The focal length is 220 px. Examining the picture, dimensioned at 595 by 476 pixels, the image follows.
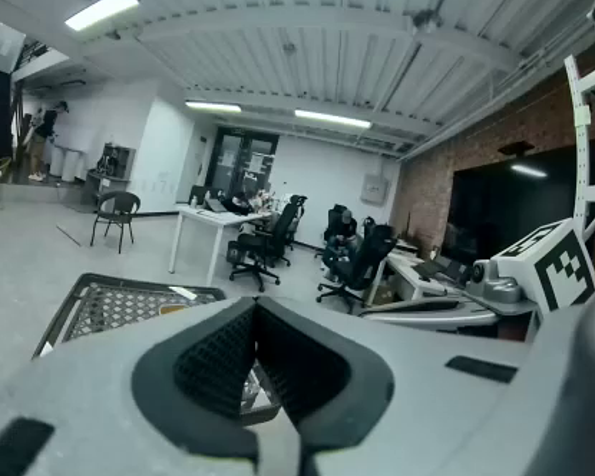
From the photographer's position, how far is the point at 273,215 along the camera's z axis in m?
3.811

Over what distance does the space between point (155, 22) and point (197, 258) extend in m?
3.143

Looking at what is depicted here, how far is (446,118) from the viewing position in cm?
287.1

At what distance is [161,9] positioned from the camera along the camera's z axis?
3.874ft

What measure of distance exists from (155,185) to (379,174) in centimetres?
487.6

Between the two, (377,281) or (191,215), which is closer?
(191,215)

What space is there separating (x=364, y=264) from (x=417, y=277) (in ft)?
2.240

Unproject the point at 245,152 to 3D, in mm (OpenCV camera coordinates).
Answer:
(-1137, -1924, 4519)

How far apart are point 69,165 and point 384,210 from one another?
7.045 meters

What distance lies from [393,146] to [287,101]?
257.1 cm

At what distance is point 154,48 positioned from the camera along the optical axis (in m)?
1.879

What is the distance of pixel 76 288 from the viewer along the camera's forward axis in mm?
534

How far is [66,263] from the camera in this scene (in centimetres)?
137.9

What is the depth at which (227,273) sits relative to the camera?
8.742 feet

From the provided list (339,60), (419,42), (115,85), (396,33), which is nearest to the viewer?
(396,33)

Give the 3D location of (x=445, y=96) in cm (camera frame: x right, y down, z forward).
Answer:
(207.3, -172.9, 231.4)

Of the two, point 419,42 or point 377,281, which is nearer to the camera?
point 419,42

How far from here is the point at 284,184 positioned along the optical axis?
15.666ft

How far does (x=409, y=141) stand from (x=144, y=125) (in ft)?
16.665

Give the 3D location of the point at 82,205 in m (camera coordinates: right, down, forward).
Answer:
(-3.918, -0.405, 2.762)

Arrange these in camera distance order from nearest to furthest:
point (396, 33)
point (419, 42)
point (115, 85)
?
point (396, 33), point (419, 42), point (115, 85)

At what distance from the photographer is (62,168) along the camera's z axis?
9.224ft

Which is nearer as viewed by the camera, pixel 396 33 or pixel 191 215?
pixel 396 33
